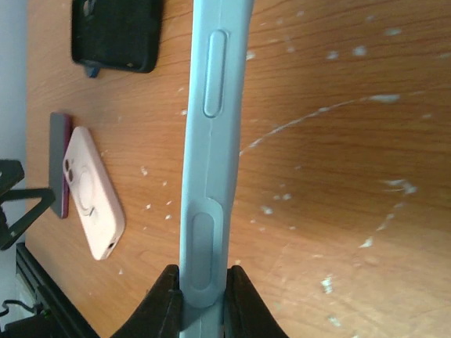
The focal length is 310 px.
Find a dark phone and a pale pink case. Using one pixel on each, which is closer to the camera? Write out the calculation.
Dark phone: at (60, 126), depth ~ 41.0 cm
Pale pink case: at (99, 206), depth ~ 31.9 cm
Compare the depths: 31.9 < 41.0
Closer: pale pink case
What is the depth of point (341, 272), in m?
0.143
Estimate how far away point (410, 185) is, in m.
0.121
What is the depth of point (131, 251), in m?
0.294
